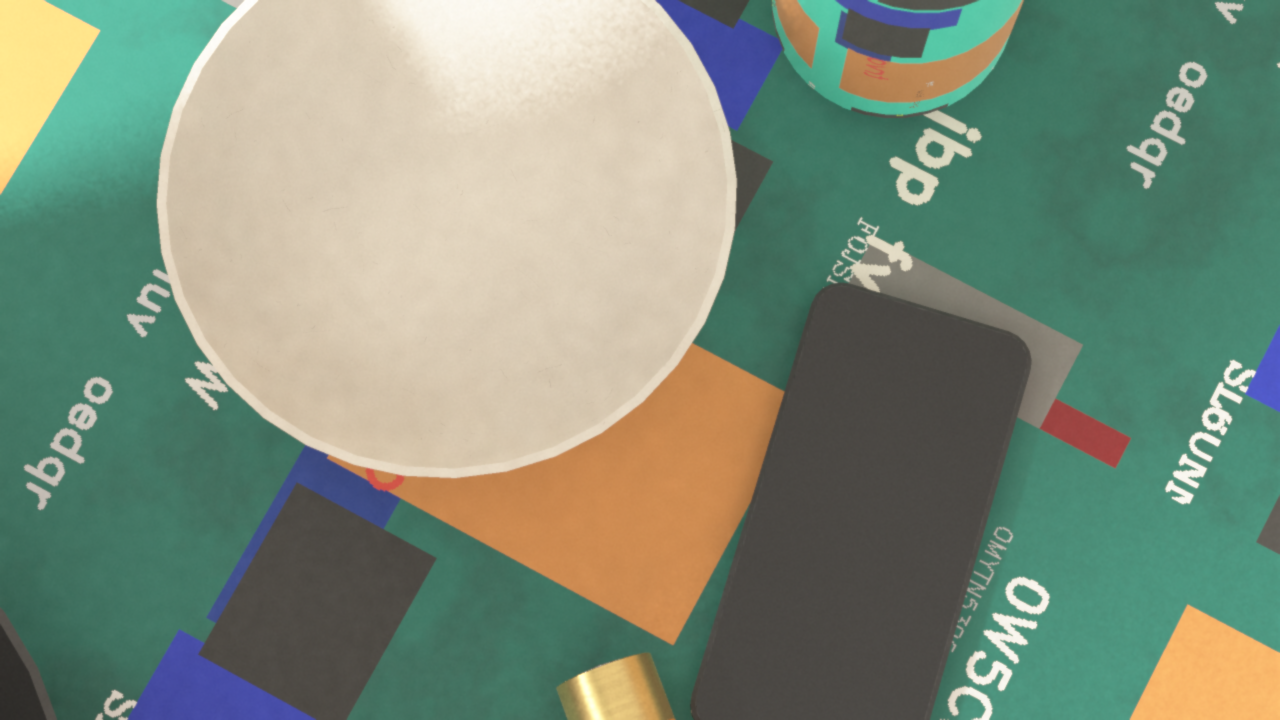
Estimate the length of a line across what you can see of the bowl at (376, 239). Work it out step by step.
Physical span ≈ 18.4 cm
Endpoints: (160, 239), (732, 239)
Apparent span = 732 − 160 = 572 px
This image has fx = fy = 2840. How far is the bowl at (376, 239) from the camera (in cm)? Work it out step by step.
Distance = focal length × physical span ÷ apparent span = 2840 × 18.4 ÷ 572 = 91.4 cm
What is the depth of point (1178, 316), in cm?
97.4
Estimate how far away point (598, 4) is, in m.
0.947
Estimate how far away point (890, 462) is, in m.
0.956
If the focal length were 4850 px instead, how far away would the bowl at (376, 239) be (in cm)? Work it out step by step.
Distance = focal length × physical span ÷ apparent span = 4850 × 18.4 ÷ 572 = 156.0 cm
